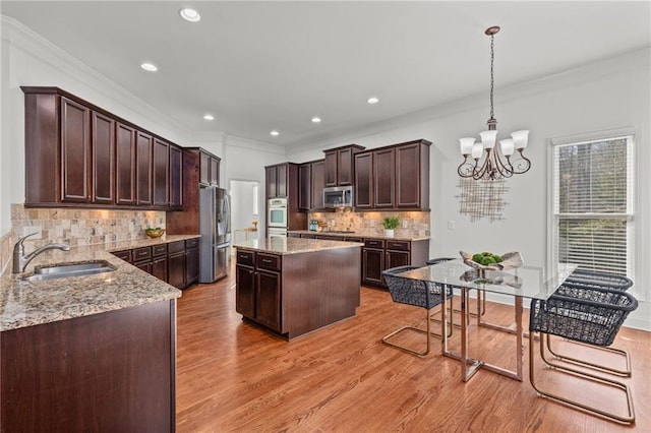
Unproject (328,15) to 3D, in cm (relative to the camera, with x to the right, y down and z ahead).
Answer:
(2, -179, 267)

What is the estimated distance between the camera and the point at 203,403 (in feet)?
6.61

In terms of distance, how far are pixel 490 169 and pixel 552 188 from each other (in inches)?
60.0

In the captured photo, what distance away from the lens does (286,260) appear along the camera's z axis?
2945mm

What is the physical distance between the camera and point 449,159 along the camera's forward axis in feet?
15.9

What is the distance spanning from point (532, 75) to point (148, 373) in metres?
4.92

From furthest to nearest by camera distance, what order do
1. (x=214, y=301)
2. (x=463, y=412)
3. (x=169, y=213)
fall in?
(x=169, y=213) → (x=214, y=301) → (x=463, y=412)

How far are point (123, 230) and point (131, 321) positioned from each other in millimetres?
3581

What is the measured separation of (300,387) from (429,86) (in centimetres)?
401

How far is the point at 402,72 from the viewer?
3.76m

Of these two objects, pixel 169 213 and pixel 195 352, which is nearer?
pixel 195 352

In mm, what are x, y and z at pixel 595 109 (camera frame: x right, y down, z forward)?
(3216, -1278, 3568)

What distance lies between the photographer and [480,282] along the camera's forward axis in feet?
7.69

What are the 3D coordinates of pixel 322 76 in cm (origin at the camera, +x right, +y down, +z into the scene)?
(-3, -182, 389)

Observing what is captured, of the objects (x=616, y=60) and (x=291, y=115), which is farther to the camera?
(x=291, y=115)

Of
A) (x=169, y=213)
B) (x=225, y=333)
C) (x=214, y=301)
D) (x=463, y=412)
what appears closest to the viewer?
(x=463, y=412)

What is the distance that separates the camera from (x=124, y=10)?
259 cm

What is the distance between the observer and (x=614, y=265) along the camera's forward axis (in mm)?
3477

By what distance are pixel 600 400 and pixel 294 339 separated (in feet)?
7.82

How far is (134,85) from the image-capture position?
162 inches

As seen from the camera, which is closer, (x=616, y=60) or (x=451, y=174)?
(x=616, y=60)

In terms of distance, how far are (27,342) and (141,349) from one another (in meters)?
0.38

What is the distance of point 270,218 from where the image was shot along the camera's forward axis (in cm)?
748
